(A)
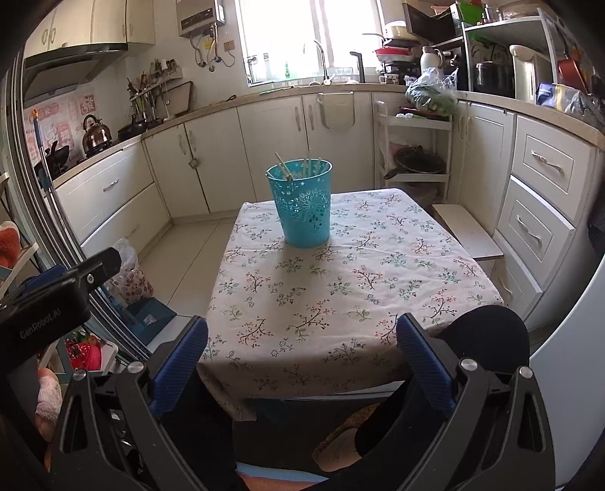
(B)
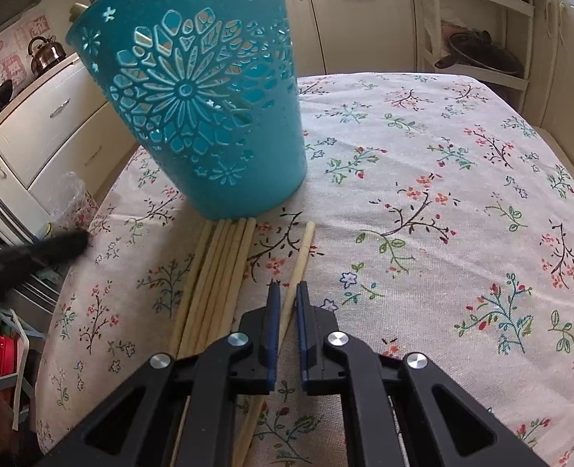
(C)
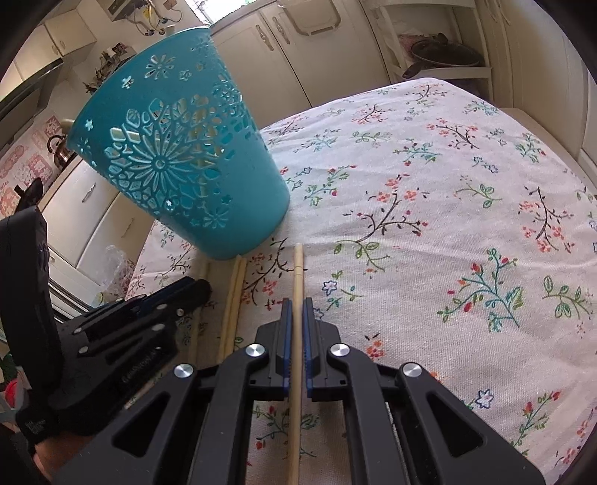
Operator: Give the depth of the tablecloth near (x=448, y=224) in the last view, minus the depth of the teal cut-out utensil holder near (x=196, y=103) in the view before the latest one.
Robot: 0.8 inches.
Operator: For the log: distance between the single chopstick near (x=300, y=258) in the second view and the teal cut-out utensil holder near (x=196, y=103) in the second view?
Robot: ~3.8 inches.
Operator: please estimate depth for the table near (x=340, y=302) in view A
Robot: ~14.1 inches.
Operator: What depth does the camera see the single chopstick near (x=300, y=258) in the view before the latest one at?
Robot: ~5.5 inches.
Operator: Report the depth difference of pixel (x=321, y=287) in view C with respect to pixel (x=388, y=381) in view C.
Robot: ~2.7 inches.
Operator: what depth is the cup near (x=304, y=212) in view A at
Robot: ~17.0 inches.
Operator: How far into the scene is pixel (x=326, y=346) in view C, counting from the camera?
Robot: ~3.3 inches.
